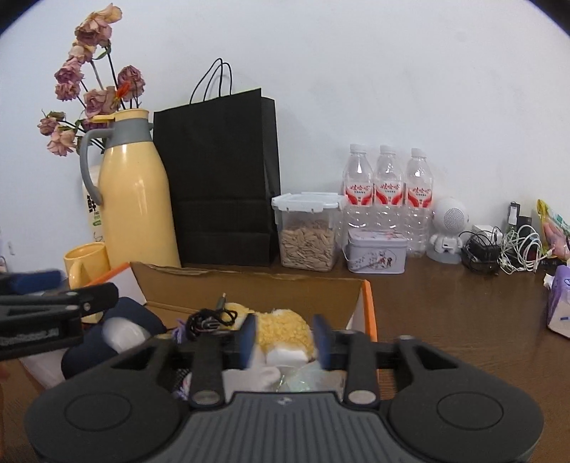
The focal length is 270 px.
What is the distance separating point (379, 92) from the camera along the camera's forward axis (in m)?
0.449

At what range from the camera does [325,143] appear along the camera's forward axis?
0.513 m

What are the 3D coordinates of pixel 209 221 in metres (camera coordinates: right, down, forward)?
(-0.148, -0.070, 0.500)

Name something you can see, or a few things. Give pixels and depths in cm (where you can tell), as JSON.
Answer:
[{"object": "yellow jug", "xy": [137, 199], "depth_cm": 37.2}, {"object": "orange cardboard box", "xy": [369, 302], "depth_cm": 22.6}, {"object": "worktop", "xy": [445, 314], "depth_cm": 31.5}, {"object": "small white block", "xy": [286, 356], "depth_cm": 20.6}, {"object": "black cable", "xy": [211, 319]}, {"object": "black paper bag", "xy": [221, 178], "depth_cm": 46.7}]

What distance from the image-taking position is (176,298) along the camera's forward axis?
13.54 inches

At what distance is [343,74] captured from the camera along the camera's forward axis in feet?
1.473

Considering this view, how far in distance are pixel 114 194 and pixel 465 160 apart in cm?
68.9

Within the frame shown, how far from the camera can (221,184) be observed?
0.471 meters

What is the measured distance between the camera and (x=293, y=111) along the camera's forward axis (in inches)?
19.66

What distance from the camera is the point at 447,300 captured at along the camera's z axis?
13.76 inches

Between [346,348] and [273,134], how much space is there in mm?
472

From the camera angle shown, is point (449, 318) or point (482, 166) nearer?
point (449, 318)

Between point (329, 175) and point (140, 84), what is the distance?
1.409 ft

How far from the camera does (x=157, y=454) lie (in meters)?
0.035

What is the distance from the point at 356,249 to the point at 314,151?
0.232 m

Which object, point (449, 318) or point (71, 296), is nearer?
point (71, 296)

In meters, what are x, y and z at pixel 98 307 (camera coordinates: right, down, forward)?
(-0.117, 0.032, 0.133)

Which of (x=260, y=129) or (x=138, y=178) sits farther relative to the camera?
(x=260, y=129)
